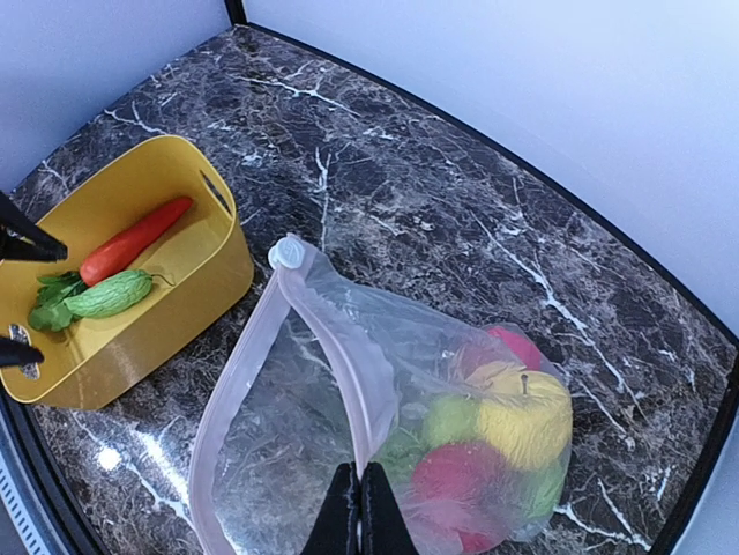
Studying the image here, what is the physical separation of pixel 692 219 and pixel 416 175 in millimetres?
366

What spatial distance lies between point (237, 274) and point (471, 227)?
0.900 ft

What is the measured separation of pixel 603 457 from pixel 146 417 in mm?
493

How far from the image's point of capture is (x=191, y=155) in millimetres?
401

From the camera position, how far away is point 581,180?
18.43 inches

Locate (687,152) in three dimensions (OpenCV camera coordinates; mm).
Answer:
(366, -140, 319)

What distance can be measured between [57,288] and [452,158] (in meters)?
0.554

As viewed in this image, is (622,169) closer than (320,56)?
Yes

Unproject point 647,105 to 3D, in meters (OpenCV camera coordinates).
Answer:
(0.317, -0.189, 0.326)

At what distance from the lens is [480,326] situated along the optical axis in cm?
40.5

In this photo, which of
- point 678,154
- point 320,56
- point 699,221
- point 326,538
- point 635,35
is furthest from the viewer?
point 320,56

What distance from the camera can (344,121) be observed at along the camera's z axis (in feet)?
1.806

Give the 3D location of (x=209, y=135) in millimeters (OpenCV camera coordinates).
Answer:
(-232, -221, 559)

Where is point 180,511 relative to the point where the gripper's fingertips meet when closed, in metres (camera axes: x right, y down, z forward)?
(-0.183, 0.186, 0.235)

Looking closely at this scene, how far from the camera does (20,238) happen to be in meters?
0.211

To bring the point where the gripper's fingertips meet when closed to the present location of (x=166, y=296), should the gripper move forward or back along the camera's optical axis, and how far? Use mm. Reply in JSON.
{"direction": "forward", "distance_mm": 219}

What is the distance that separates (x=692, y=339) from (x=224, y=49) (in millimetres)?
935

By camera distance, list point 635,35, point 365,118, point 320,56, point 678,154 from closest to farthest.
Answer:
1. point 635,35
2. point 678,154
3. point 365,118
4. point 320,56

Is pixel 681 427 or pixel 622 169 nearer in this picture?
pixel 681 427

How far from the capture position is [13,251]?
20.6 cm

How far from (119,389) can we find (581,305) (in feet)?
1.722

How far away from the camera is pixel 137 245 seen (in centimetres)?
44.8

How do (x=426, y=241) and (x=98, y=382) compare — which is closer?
(x=98, y=382)

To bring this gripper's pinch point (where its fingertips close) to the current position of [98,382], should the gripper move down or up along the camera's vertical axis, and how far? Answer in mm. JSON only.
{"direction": "down", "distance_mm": 50}

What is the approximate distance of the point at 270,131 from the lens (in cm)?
55.2

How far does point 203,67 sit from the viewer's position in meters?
0.654

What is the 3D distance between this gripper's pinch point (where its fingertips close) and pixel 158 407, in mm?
370
